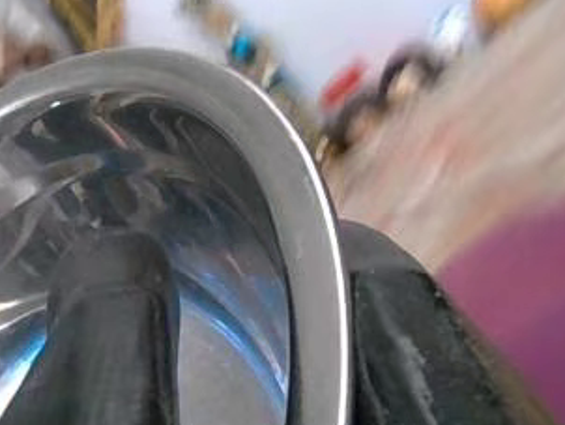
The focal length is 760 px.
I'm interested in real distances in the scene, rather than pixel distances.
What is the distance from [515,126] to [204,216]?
576mm

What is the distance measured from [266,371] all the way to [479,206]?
0.484 metres

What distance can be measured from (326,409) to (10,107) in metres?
0.098

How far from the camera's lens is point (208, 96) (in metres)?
0.105

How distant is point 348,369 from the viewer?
66 mm

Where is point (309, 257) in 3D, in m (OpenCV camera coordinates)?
(0.002, 0.004, 0.075)

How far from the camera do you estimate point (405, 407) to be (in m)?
0.063

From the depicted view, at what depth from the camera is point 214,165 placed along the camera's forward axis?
111 millimetres

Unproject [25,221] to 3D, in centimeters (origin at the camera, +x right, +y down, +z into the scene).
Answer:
(-5.3, 0.2, 15.0)

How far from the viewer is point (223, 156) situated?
4.12 inches

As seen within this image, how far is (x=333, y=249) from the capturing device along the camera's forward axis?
7.4 cm

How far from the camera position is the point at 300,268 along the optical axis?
0.245 feet

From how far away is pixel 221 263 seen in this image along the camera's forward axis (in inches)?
4.82

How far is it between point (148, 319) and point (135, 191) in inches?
2.56

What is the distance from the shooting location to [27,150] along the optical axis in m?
0.142

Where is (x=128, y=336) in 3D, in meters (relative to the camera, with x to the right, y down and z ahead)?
(-0.014, 0.011, 0.068)
